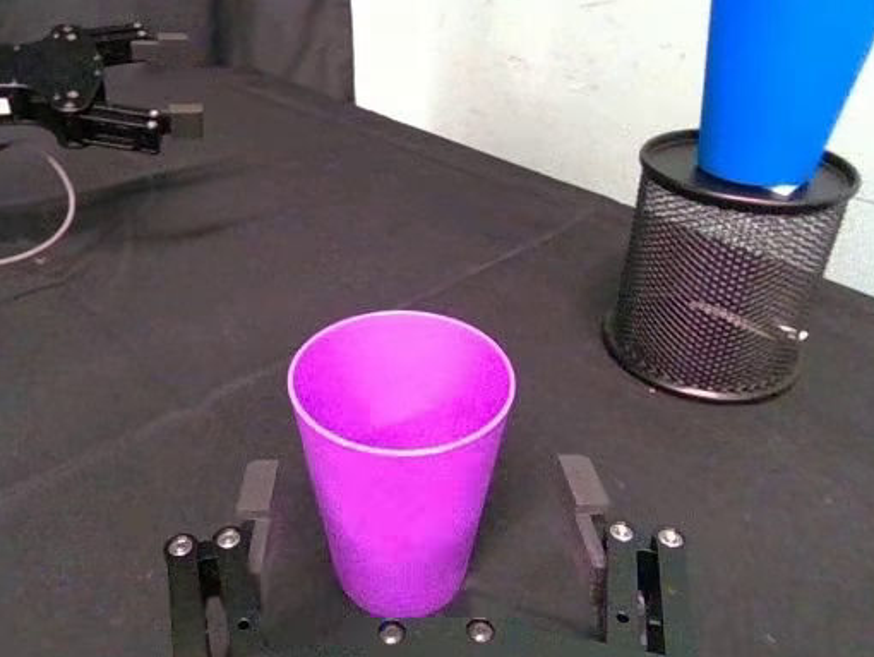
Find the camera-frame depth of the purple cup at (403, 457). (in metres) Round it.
0.16 metres

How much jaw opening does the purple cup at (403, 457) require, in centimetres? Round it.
5 centimetres

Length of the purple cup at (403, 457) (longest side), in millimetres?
94 millimetres

